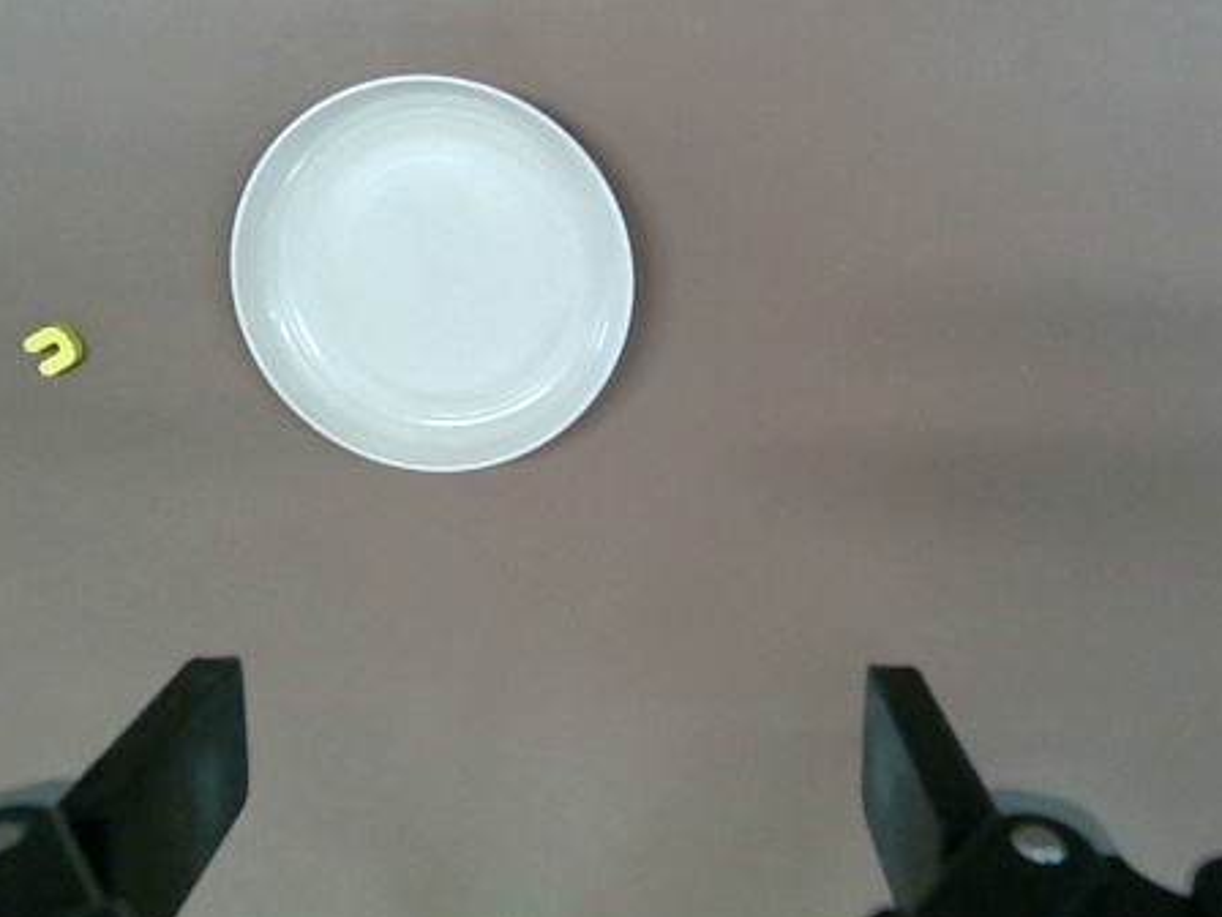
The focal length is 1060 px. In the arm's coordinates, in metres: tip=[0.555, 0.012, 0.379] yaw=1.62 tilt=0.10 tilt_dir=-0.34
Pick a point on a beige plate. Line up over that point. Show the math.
Beige plate: at (432, 268)
Where the gripper would land: (632, 274)
Gap right in the picture ≈ -0.102 m
Gap up in the picture ≈ 0.001 m
Picture right, in the arm's axes = (cos(yaw), sin(yaw)) = (cos(1.62), sin(1.62)) = (-0.049, 0.999)
Picture up, in the arm's axes = (-sin(yaw), cos(yaw)) = (-0.999, -0.049)
Move = gap right × picture right + gap up × picture up = -0.102 × (-0.049, 0.999) + 0.001 × (-0.999, -0.049) = (0.004, -0.102) m
Target = tip + move = (0.555, 0.012) + (0.004, -0.102) = (0.559, -0.090) m
Length of the move = √(0.004² + (-0.102)²) = 0.102 m
Lined up to begin with (within 0.02 m)? 0.102 ≥ 0.02, so no
